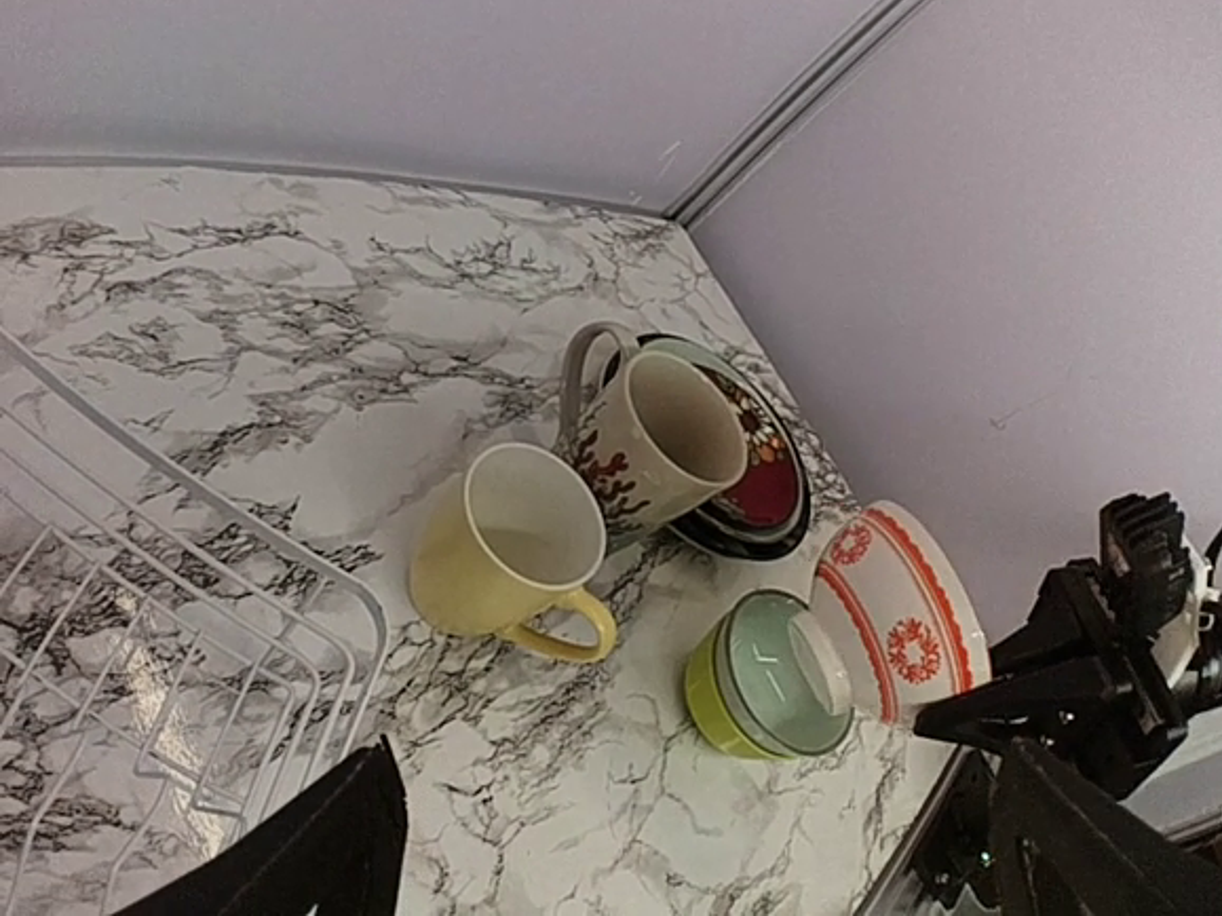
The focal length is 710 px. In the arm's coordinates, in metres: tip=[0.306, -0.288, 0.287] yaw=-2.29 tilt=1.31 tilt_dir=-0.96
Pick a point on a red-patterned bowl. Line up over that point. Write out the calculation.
Red-patterned bowl: pixel (898, 619)
Going straight down, the gripper lands at: (289, 875)
Error right in the image ~ 0.149 m
Error up in the image ~ 0.104 m
Image right, in the arm's axes = (cos(yaw), sin(yaw)) = (cos(-2.29), sin(-2.29)) = (-0.659, -0.752)
Image up, in the arm's axes = (-sin(yaw), cos(yaw)) = (0.752, -0.659)
Move = error right * image right + error up * image up = 0.149 * (-0.659, -0.752) + 0.104 * (0.752, -0.659) = (-0.020, -0.181) m
Goal = tip + move = (0.306, -0.288) + (-0.020, -0.181) = (0.286, -0.469) m
Distance to move = sqrt((-0.020)**2 + (-0.181)**2) = 0.182 m
Lined up before the move (within 0.02 m)? 0.182 >= 0.02, so no
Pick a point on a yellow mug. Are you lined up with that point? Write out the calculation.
Yellow mug: pixel (513, 541)
Going straight down, the gripper lands at: (289, 875)
Error right in the image ~ 0.068 m
Error up in the image ~ 0.203 m
Image right, in the arm's axes = (cos(yaw), sin(yaw)) = (cos(-2.29), sin(-2.29)) = (-0.659, -0.752)
Image up, in the arm's axes = (-sin(yaw), cos(yaw)) = (0.752, -0.659)
Move = error right * image right + error up * image up = 0.068 * (-0.659, -0.752) + 0.203 * (0.752, -0.659) = (0.108, -0.185) m
Goal = tip + move = (0.306, -0.288) + (0.108, -0.185) = (0.414, -0.473) m
Distance to move = sqrt(0.108**2 + (-0.185)**2) = 0.214 m
Lined up (within 0.02 m)? 0.214 >= 0.02, so no
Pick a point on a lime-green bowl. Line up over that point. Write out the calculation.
Lime-green bowl: pixel (705, 703)
Going straight down, the gripper lands at: (289, 875)
Error right in the image ~ 0.223 m
Error up in the image ~ 0.153 m
Image right, in the arm's axes = (cos(yaw), sin(yaw)) = (cos(-2.29), sin(-2.29)) = (-0.659, -0.752)
Image up, in the arm's axes = (-sin(yaw), cos(yaw)) = (0.752, -0.659)
Move = error right * image right + error up * image up = 0.223 * (-0.659, -0.752) + 0.153 * (0.752, -0.659) = (-0.032, -0.269) m
Goal = tip + move = (0.306, -0.288) + (-0.032, -0.269) = (0.274, -0.557) m
Distance to move = sqrt((-0.032)**2 + (-0.269)**2) = 0.271 m
Lined up before the move (within 0.02 m)? 0.271 >= 0.02, so no
